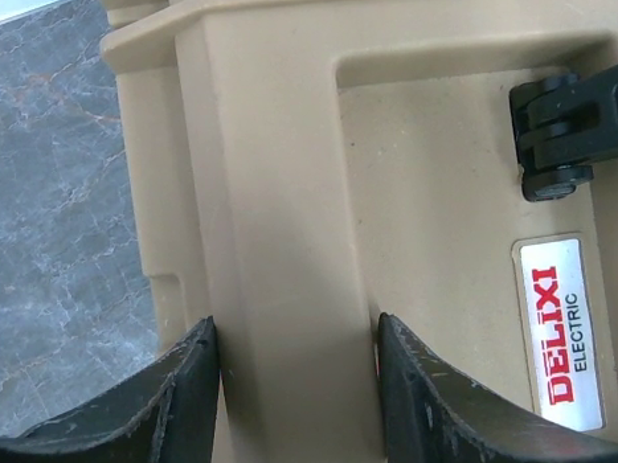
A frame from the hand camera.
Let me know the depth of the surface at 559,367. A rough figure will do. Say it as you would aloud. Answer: Seventeen centimetres.
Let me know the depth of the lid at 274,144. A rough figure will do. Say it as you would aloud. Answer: Fourteen centimetres.
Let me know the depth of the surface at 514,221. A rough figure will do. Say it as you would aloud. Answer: Seventeen centimetres.
